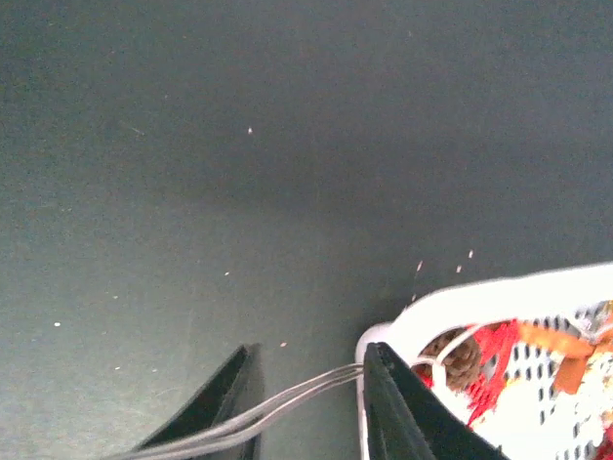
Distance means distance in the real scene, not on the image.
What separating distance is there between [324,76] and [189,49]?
0.263 feet

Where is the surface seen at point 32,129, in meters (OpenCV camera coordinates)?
(-0.139, -0.051, 0.191)

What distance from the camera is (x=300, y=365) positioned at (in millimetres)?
226

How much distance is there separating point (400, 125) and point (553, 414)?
8.89 inches

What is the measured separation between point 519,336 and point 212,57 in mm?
261

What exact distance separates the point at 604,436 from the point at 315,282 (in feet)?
0.81

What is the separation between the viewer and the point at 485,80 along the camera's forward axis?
10.55 inches

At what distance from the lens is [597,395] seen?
272 mm

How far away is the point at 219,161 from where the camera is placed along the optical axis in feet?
0.71

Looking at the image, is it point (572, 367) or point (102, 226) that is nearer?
point (102, 226)

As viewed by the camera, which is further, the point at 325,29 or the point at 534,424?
the point at 534,424

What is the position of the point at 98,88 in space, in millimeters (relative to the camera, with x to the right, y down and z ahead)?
(-111, -75, 200)

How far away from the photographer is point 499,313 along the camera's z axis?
0.467ft

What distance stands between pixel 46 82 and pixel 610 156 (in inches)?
15.28

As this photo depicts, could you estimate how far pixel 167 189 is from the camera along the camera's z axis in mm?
208

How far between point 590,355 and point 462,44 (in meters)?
0.23

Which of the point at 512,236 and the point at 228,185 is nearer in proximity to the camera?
the point at 228,185

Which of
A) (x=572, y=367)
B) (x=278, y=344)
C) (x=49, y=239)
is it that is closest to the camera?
(x=49, y=239)

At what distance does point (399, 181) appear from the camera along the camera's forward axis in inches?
9.74

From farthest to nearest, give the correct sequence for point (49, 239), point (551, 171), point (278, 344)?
point (551, 171)
point (278, 344)
point (49, 239)

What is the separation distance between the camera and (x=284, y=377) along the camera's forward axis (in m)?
0.22

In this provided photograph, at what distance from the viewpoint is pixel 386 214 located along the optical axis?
0.24 meters

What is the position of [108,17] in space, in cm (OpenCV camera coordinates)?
(-10.6, -11.4, 20.2)
